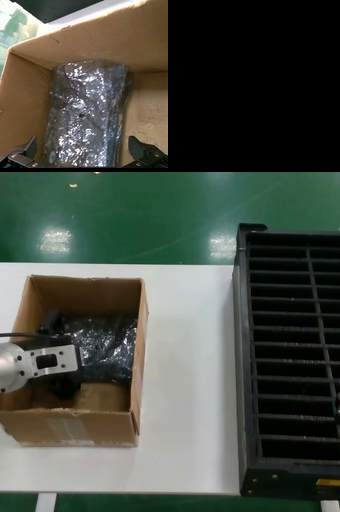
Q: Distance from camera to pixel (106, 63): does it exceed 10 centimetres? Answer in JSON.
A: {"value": true}
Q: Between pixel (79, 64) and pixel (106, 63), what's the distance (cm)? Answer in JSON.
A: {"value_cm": 4.6}
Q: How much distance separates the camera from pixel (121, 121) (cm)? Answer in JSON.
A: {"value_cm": 21.8}
